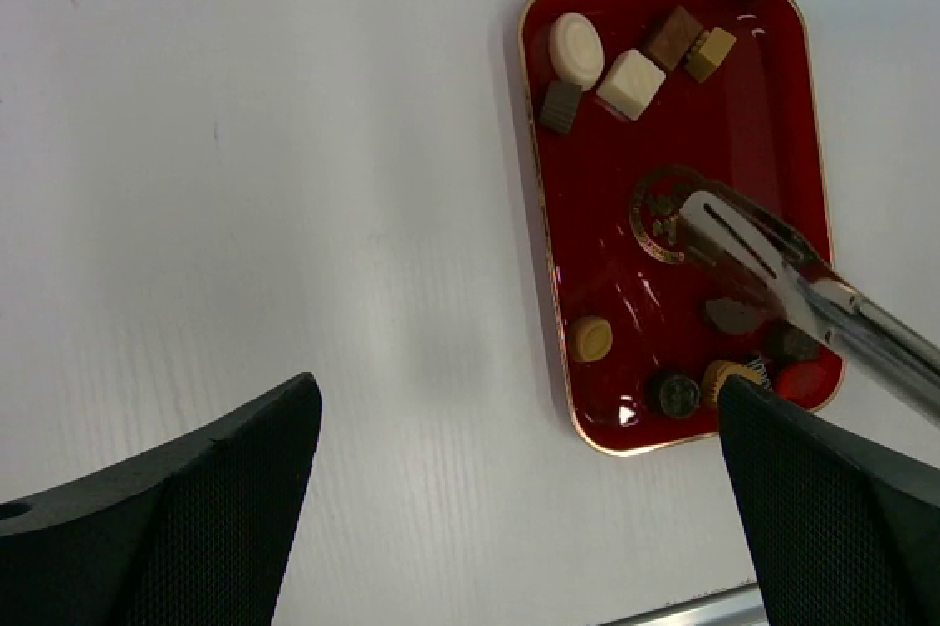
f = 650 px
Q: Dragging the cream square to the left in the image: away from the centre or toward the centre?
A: toward the centre
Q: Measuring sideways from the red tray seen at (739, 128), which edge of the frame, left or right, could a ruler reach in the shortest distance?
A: right
